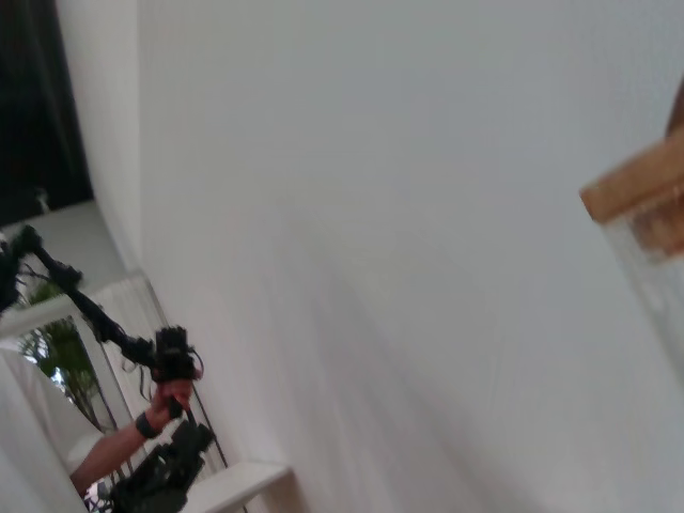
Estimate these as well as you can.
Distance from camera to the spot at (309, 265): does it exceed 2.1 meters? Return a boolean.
False
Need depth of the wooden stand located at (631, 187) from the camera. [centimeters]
Approximately 19.7 centimeters.
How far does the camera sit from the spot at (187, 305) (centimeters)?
Approximately 231.0 centimeters.
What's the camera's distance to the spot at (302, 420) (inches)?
Approximately 61.0 inches.
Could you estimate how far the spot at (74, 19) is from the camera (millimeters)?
Approximately 2358 millimeters.
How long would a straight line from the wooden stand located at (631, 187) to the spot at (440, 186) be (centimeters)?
Approximately 53.7 centimeters.
